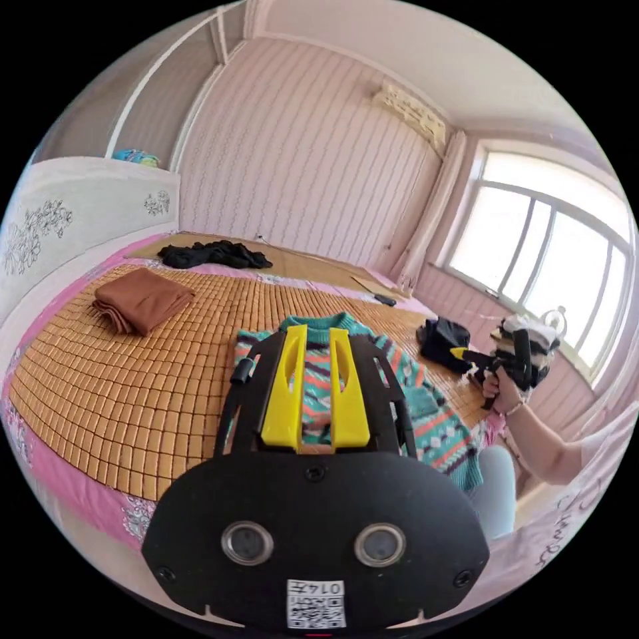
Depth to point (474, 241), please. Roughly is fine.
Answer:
164 cm.
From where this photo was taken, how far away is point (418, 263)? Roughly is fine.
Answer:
206 cm.
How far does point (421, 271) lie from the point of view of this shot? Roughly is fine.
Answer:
213 cm.
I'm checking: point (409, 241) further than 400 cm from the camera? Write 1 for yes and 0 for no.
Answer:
0
